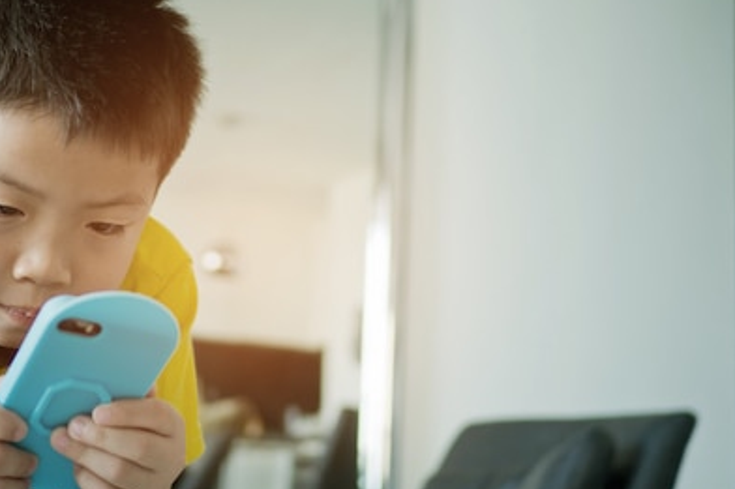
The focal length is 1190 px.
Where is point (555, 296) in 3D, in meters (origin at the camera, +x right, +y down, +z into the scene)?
(0.54, 0.15, 3.44)

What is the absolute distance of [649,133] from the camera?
3647 mm

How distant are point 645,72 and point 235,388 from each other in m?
1.57

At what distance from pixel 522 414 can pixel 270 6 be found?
53.4 inches

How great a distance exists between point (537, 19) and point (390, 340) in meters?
1.08

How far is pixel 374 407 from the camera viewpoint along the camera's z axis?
3.22 m

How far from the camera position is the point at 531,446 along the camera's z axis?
217 cm

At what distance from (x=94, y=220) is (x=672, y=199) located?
10.1ft

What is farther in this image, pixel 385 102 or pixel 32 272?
pixel 385 102

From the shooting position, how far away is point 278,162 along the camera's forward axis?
3616mm

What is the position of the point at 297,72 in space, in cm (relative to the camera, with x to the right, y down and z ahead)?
(-20, -48, 335)

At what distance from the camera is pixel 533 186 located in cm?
347

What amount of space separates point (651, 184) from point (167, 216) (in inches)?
57.1

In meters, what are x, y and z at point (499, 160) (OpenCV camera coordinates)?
(0.38, -0.24, 3.44)

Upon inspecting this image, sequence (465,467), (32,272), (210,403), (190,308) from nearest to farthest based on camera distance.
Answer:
(32,272), (190,308), (465,467), (210,403)

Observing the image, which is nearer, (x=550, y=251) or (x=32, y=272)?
(x=32, y=272)

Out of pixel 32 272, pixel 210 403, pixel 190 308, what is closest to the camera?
pixel 32 272

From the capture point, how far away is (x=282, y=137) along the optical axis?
3504mm

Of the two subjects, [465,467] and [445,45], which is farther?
[445,45]

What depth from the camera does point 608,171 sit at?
141 inches

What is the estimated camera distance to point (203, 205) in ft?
11.1

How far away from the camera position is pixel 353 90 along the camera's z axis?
3.38 metres

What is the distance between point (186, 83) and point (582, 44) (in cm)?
284
